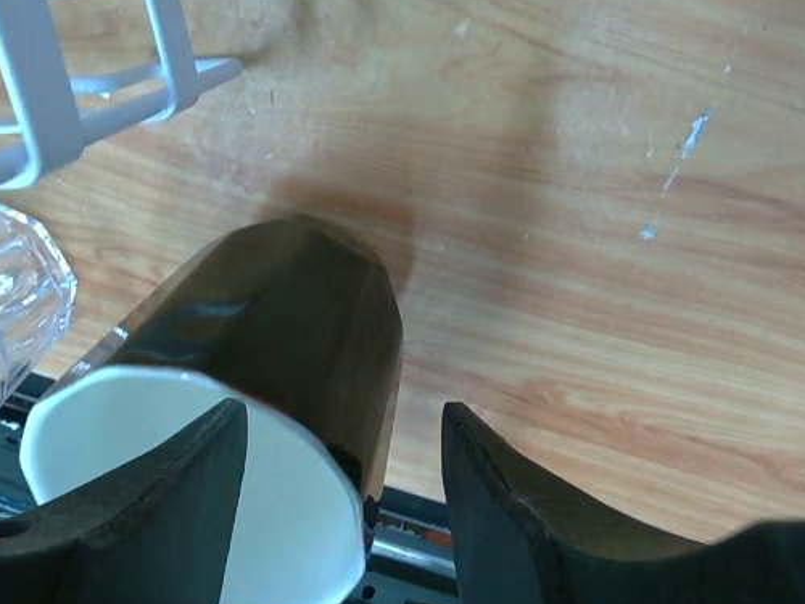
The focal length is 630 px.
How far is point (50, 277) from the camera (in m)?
0.245
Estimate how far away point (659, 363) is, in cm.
22.9
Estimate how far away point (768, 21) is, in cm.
16.8
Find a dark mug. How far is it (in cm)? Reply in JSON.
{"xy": [279, 319], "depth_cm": 14.8}
